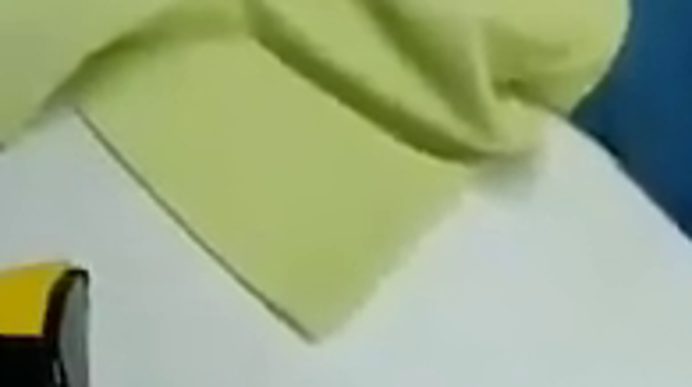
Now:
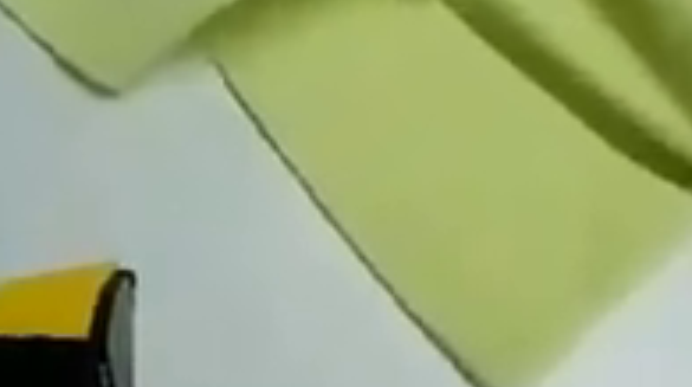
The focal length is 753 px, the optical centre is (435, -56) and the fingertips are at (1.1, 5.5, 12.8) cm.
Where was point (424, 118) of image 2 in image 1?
[240, 133]
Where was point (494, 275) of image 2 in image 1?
[302, 246]
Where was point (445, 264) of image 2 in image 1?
[266, 243]
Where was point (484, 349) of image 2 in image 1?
[299, 301]
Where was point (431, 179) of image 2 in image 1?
[249, 179]
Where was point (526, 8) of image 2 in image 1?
[312, 35]
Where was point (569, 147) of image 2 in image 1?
[356, 141]
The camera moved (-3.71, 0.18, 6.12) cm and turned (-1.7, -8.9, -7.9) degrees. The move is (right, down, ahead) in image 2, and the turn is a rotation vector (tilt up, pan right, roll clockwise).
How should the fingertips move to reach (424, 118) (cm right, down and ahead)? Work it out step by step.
In image 1: (240, 133)
Lens distortion: too large to triangulate
Depth by eye ≈ 23.1 cm
Right of the camera ≈ -0.3 cm
Down from the camera ≈ 5.5 cm
Offset = (right, down, depth) − fingertips = (-0.3, 5.5, 23.1) − (1.1, 5.5, 12.8) = (-1.4, 0.0, 10.3) cm
Would closing now pinch that exact spot? no
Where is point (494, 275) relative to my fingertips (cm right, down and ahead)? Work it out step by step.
In image 1: (302, 246)
Lens distortion: too large to triangulate
Depth by eye ≈ 19.0 cm
Right of the camera ≈ 1.6 cm
Down from the camera ≈ 9.0 cm
Offset = (right, down, depth) − fingertips = (1.6, 9.0, 19.0) − (1.1, 5.5, 12.8) = (0.5, 3.5, 6.2) cm
Would closing now pinch that exact spot? no
